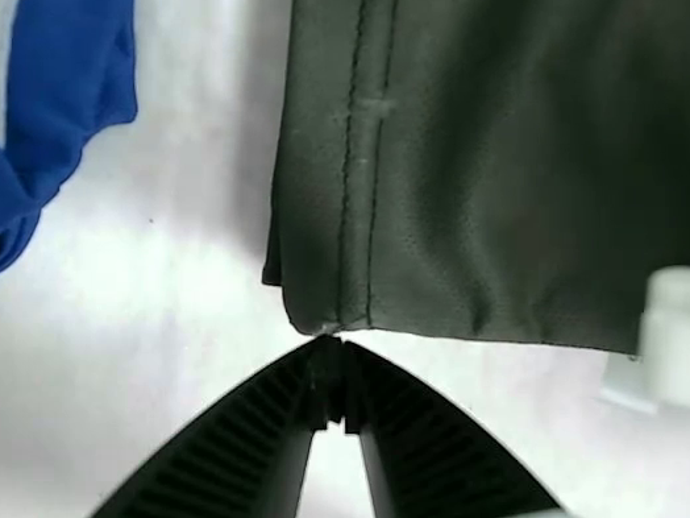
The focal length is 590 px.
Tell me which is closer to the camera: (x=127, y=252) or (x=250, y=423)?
(x=250, y=423)

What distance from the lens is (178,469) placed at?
91 millimetres

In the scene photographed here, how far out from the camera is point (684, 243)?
0.431 ft

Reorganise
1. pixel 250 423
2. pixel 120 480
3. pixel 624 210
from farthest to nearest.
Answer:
pixel 120 480, pixel 624 210, pixel 250 423

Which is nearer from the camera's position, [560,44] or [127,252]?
[560,44]

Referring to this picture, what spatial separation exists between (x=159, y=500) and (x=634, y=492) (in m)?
0.152

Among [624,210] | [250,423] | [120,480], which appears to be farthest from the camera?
[120,480]

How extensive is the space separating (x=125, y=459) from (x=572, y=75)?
0.157 metres

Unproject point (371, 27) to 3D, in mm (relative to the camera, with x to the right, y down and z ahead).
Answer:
(5, -43, 111)

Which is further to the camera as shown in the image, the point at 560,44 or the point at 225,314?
the point at 225,314

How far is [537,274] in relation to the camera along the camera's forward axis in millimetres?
131

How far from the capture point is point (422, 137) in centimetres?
11.9

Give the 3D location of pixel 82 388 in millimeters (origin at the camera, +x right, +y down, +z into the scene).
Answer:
(-72, 36, 167)

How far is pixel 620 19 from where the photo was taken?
0.376ft

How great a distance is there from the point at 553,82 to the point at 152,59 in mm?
84

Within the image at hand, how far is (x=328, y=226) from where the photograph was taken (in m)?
0.123

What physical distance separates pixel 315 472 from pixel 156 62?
0.121m

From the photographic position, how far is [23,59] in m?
0.116

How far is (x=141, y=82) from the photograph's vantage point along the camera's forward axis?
13.2 cm

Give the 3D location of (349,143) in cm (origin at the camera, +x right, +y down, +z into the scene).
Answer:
(0.1, -2.3, 11.8)

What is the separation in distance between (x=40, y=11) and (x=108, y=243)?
0.055 m

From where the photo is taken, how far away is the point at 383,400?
11.0 centimetres

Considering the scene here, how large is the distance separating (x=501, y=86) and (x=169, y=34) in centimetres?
6.9
